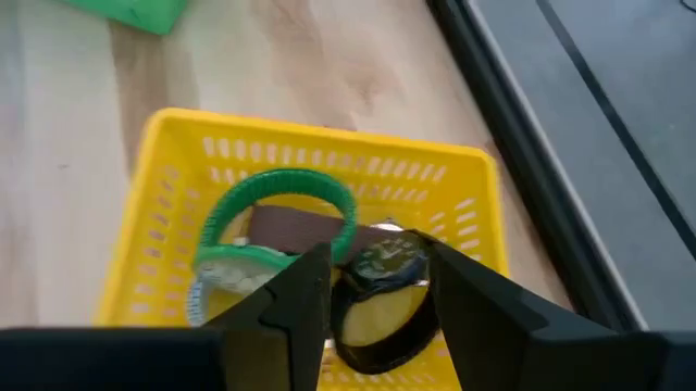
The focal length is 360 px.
From the jaws, how far left or right is the yellow basket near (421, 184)?
Answer:
2.8 centimetres to the right.
how much sideways and how much vertical for the gripper to target the round-faced watch near (233, 266)
Answer:
5.7 centimetres to the left and 2.0 centimetres down.
What's the along-axis gap between the gripper tips and the round-faced watch near (233, 266)?
Answer:
2.8 centimetres.
